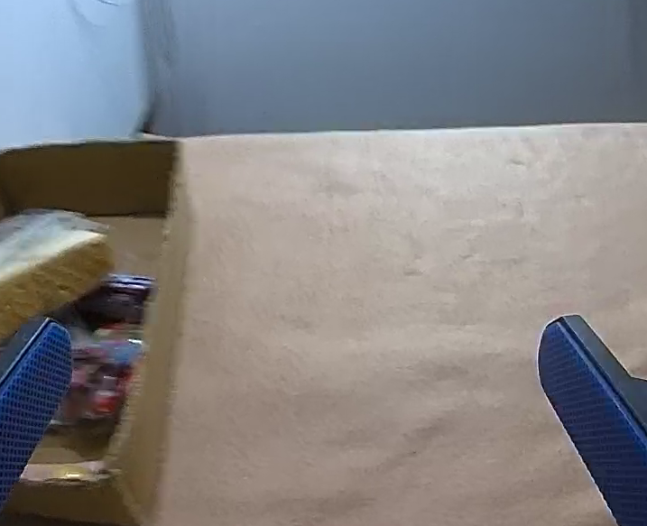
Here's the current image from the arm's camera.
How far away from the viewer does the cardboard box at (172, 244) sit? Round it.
30 centimeters

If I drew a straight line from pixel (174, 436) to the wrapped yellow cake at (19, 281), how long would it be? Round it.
11 centimeters

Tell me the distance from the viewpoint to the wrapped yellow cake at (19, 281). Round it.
26 centimeters

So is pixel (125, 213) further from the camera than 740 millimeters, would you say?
no

